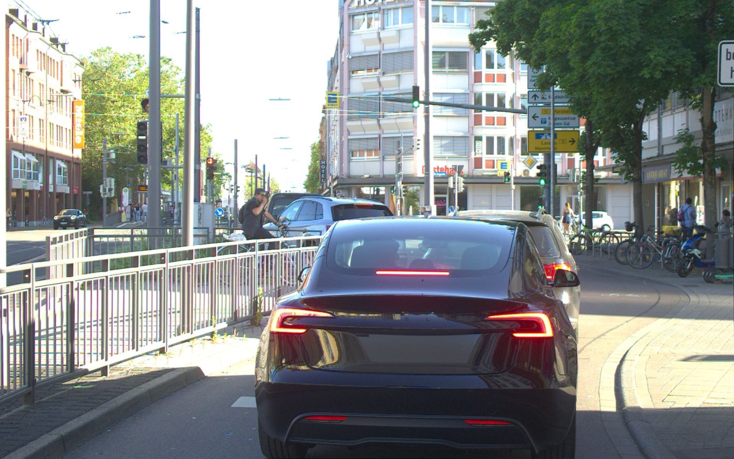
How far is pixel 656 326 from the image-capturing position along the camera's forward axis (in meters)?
16.5

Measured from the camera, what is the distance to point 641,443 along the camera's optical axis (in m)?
8.65

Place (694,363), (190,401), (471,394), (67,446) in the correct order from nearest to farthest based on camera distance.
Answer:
1. (471,394)
2. (67,446)
3. (190,401)
4. (694,363)

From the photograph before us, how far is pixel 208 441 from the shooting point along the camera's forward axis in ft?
27.7

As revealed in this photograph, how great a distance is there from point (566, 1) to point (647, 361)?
2307cm

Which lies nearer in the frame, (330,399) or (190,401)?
(330,399)

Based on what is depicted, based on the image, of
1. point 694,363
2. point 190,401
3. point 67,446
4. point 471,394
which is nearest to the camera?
point 471,394

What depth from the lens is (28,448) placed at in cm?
739

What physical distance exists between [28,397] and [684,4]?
22608mm

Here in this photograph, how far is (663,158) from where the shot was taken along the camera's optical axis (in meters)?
44.8

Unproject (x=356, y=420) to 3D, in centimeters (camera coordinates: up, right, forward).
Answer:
(-102, -4, 688)

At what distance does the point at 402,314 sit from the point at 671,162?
1564 inches

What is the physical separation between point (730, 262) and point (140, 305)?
18.0m

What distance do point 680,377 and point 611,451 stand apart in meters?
3.53

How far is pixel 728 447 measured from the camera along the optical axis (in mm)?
8258

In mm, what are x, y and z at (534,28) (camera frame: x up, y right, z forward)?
(5566, 4842, 37285)

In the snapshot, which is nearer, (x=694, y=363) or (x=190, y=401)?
(x=190, y=401)

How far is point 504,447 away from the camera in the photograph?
6.78 meters

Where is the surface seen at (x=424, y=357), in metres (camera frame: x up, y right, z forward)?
(-0.69, 0.31, 6.83)

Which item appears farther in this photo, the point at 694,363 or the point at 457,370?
the point at 694,363

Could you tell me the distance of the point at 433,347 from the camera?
6.85m

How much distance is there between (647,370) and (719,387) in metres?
1.16

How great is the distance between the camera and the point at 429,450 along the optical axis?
6824 millimetres
